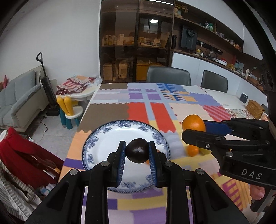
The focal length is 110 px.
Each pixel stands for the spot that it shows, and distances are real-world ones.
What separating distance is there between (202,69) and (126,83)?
3.621 feet

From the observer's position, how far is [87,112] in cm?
37.9

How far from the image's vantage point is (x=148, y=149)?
11.1 cm

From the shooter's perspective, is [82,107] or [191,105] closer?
[191,105]

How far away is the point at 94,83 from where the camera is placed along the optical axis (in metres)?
1.183

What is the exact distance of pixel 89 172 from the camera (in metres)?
0.073

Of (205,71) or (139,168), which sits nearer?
(139,168)

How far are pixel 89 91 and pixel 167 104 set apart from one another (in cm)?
94.3

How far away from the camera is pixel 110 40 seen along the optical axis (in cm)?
101.0

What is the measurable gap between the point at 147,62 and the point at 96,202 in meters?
1.390

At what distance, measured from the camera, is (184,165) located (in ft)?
0.740

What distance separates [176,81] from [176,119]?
0.459 meters

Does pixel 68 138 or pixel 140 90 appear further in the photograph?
pixel 68 138

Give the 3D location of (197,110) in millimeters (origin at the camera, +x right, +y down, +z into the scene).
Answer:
(282, -32, 435)

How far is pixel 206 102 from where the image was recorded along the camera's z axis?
0.514m

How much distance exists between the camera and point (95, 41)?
1125mm

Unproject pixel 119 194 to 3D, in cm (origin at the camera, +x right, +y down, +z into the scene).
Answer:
(-3.4, 15.4, 17.1)
